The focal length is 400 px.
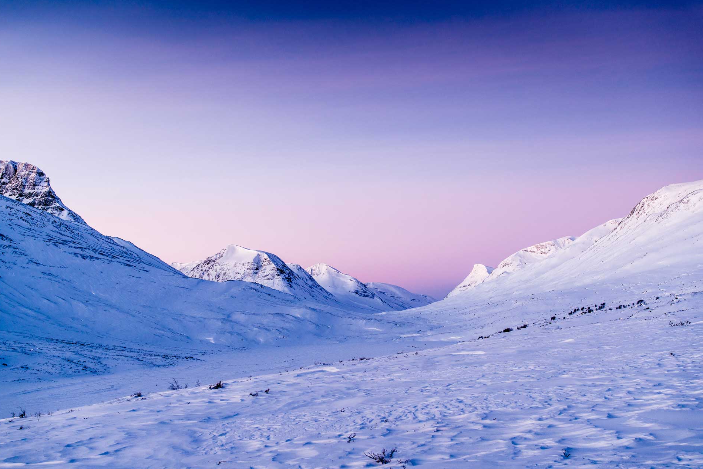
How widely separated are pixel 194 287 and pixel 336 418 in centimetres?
7199

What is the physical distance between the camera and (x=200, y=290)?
74.3m

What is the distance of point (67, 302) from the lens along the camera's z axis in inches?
1989

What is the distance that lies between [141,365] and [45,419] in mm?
26674

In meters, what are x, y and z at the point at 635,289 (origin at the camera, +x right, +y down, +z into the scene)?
(28.19, 5.52, 39.97)

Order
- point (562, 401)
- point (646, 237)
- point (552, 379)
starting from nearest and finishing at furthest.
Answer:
point (562, 401)
point (552, 379)
point (646, 237)

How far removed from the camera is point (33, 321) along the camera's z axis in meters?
43.6

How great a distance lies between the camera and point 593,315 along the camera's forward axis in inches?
1088

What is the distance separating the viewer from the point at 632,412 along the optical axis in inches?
295

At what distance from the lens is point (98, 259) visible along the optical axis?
68.7m

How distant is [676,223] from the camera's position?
206ft

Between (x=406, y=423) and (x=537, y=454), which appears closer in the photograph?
(x=537, y=454)

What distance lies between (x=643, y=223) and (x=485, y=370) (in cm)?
7941

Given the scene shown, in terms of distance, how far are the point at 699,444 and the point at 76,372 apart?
3613cm

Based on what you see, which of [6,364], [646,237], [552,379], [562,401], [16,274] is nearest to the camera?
[562,401]

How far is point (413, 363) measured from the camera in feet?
54.3

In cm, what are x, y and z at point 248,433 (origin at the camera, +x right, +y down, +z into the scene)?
(-217, 419, 843)

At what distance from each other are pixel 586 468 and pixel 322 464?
3813 mm

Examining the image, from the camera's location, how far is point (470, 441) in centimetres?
685

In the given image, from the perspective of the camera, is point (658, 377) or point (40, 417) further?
point (40, 417)

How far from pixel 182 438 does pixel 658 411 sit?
30.4 feet

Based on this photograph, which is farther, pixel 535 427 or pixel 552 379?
pixel 552 379

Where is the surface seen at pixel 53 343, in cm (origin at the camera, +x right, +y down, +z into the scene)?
(-2682, 986, 3607)
